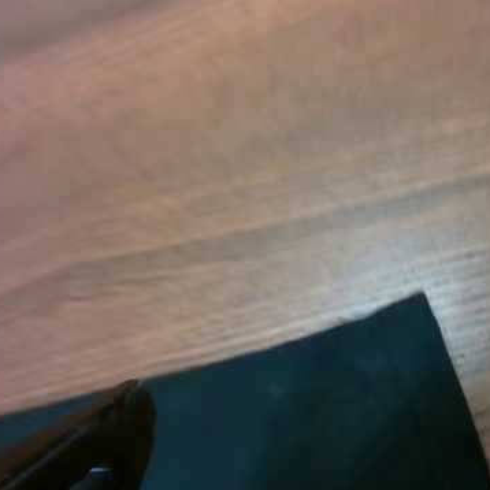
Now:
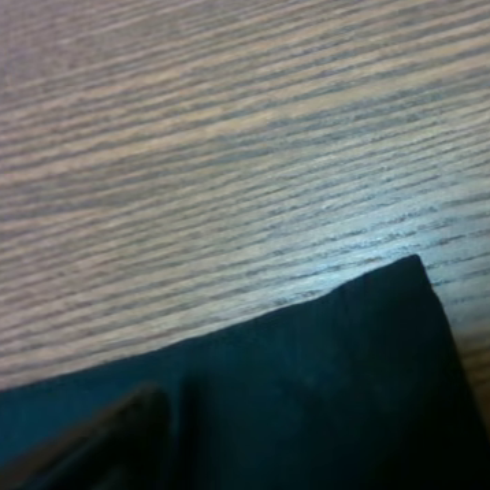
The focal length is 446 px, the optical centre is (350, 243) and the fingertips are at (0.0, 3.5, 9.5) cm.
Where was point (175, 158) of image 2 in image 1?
[273, 233]
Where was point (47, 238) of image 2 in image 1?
[193, 281]
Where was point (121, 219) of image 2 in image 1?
[240, 270]
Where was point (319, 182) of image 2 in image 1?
[364, 249]
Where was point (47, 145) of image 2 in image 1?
[191, 223]
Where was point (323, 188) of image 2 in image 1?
[366, 252]
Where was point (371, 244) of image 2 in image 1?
[396, 285]
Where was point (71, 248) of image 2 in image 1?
[209, 287]
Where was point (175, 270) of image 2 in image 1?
[275, 301]
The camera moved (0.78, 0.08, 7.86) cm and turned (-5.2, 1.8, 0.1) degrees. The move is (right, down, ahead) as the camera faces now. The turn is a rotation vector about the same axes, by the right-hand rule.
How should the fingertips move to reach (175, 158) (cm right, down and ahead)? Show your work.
Same point in image 1: (273, 233)
Lens distortion: small
Without the rotation = (273, 233) rotated by (5.2, -1.8, -0.1) degrees = (258, 192)
Shift in x = 258 − 175 = 83 px
Pixels from centre = 258 − 350 = -92 px
Depth = (focal length × move right − pixels from centre × move ahead) ÷ shift = (446 × 0.78 − (-92) × 7.86) ÷ 83 = (347.88 − (-723.12)) ÷ 83 = 1071 ÷ 83 = 12.9 cm
Right of the camera = (x − centre x) × depth ÷ focal length = (175 − 350) × 12.9 ÷ 446 = -5.1 cm
Down from the camera = (y − centre y) × depth ÷ focal length = (158 − 243) × 12.9 ÷ 446 = -2.5 cm
From the fingertips = (right, down, depth) − fingertips = (-5.1, -2.5, 12.9) − (0.0, 3.5, 9.5) = (-5.1, -6.0, 3.4) cm
Would the fingertips close on that exact spot? no
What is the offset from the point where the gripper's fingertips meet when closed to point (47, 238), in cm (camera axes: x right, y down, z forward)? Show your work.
Same point in image 1: (193, 281)
Lens distortion: small
Without the rotation = (193, 281) rotated by (5.2, -1.8, -0.1) degrees = (178, 241)
Shift in x = 178 − 47 = 131 px
Pixels from centre = 178 − 350 = -172 px
Depth = (focal length × move right − pixels from centre × move ahead) ÷ shift = (446 × 0.78 − (-172) × 7.86) ÷ 131 = (347.88 − (-1351.92)) ÷ 131 = 1699.8 ÷ 131 = 13.0 cm
Right of the camera ≈ -9.0 cm
Down from the camera ≈ -0.1 cm
From the fingertips = (right, down, depth) − fingertips = (-9.0, -0.1, 13.0) − (0.0, 3.5, 9.5) = (-9.0, -3.6, 3.5) cm
Would the fingertips close on that exact spot? no
